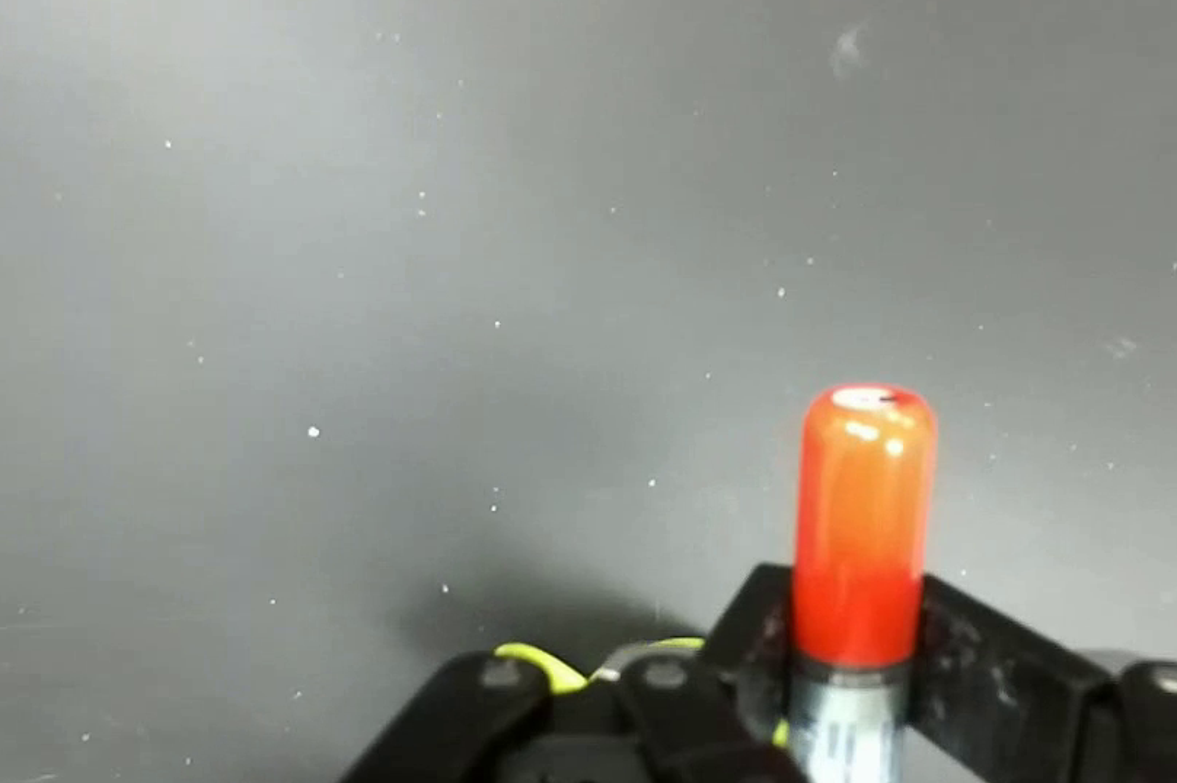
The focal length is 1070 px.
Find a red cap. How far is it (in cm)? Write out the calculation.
Location: (870, 428)
Edge pixels: (854, 665), (873, 386)
Size in pixels = sqrt((873 - 854)^2 + (665 - 386)^2) = 280 px
Physical size ≈ 3.8 cm
Depth = focal length * physical size / size in pixels = 1070 * 3.8 / 280 = 14.5 cm
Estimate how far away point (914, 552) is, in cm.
14.6
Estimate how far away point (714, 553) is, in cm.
33.5
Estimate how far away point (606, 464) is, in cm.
32.5
